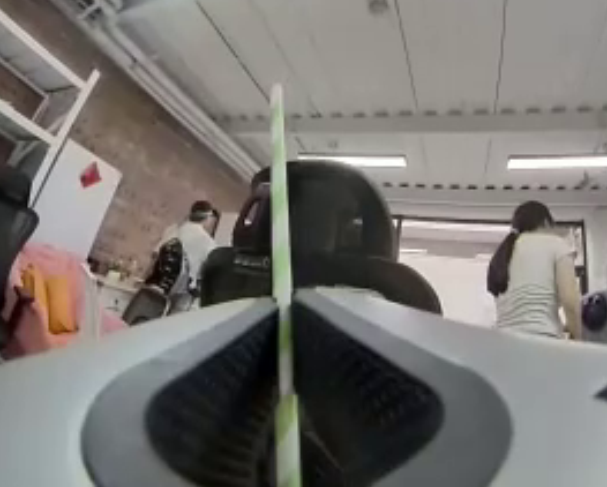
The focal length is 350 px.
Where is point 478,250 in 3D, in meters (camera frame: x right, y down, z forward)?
(2.103, 0.161, 4.143)

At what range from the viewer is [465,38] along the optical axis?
190.3cm

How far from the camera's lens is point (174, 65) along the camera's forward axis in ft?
8.90

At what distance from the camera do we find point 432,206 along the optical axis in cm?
432.8

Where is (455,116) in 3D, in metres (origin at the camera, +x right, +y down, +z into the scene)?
(1.319, -1.007, 2.723)

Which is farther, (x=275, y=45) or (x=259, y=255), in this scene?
(x=275, y=45)

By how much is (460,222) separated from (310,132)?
2.24 meters

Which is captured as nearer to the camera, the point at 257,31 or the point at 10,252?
the point at 10,252

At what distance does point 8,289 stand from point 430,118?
3123 mm

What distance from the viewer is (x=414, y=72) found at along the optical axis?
2329 millimetres

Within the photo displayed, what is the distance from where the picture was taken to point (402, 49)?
6.923ft

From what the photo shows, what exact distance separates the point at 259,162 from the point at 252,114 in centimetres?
81.1

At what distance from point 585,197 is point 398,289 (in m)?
4.61

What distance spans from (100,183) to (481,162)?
3512 mm

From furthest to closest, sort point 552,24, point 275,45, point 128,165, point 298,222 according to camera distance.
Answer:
point 128,165, point 275,45, point 552,24, point 298,222

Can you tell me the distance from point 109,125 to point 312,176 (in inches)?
99.79

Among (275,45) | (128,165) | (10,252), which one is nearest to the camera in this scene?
(10,252)

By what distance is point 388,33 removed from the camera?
1.99 metres

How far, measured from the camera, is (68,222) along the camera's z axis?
70.02 inches

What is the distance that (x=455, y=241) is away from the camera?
13.937 ft

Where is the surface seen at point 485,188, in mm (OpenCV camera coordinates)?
(2205, -568, 4010)

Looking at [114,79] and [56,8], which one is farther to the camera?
[114,79]

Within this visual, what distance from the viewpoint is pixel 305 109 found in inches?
121.40
